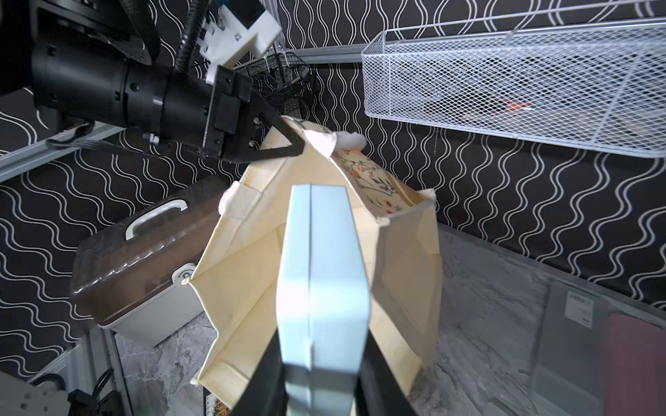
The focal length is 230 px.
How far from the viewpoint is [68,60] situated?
0.529 ft

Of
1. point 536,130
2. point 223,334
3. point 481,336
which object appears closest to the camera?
point 223,334

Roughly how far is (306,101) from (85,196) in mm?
598

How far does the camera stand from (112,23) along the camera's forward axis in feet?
0.54

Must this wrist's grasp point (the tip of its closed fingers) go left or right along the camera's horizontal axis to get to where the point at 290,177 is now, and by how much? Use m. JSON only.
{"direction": "left", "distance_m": 0.039}

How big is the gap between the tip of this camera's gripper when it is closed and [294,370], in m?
0.03

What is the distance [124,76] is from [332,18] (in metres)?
0.54

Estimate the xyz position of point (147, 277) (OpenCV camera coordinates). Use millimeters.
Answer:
(-337, 132, 446)

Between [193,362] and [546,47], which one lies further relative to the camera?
[193,362]

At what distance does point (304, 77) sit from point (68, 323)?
2.701 feet

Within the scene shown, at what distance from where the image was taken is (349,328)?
59mm

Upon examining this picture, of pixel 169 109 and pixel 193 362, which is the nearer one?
pixel 169 109

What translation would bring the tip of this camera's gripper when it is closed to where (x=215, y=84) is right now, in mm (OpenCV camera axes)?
(-85, -138, 86)

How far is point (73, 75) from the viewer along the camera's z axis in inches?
6.45

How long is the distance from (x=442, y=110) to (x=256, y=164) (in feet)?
1.10

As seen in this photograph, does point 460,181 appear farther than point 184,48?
Yes

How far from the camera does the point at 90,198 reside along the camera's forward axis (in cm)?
50.0

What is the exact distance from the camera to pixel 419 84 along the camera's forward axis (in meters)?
0.40

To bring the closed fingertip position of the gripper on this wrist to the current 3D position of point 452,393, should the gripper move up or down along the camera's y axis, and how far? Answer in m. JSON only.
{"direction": "down", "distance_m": 0.233}

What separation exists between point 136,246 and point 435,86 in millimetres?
613

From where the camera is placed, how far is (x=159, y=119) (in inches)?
7.31

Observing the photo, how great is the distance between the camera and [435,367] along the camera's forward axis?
1.318 feet

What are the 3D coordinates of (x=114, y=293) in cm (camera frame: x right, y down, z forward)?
(-37.9, 15.2, 42.3)

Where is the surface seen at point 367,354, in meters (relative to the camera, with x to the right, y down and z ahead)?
(0.014, 0.045, 0.074)

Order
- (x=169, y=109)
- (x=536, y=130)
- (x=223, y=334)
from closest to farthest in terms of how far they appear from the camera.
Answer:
(x=169, y=109)
(x=223, y=334)
(x=536, y=130)

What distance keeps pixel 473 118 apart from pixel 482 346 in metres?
0.37

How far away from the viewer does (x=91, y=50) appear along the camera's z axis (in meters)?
0.17
